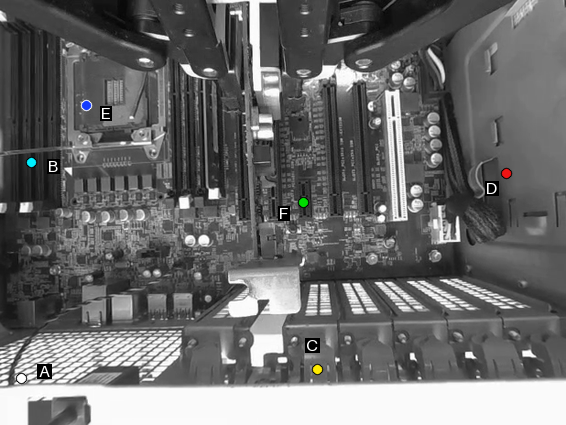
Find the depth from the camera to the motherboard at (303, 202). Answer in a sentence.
The motherboard at (303, 202) appears at a camera distance of 0.243 meters.
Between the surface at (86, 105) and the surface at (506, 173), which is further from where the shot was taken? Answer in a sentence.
Between the surface at (506, 173) and the surface at (86, 105), the greater distance from the camera belongs to the surface at (86, 105).
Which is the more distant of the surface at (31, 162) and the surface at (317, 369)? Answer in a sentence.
Between the surface at (317, 369) and the surface at (31, 162), the one that lies farther from the camera is the surface at (31, 162).
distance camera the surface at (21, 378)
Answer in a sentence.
From the lens, the surface at (21, 378) is about 0.155 meters away.
